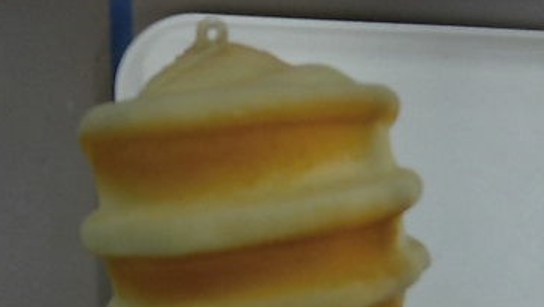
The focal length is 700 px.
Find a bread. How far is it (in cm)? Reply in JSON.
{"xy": [245, 226], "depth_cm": 11.6}
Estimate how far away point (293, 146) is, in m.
0.119
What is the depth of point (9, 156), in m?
0.322
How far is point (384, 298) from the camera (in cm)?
12.7
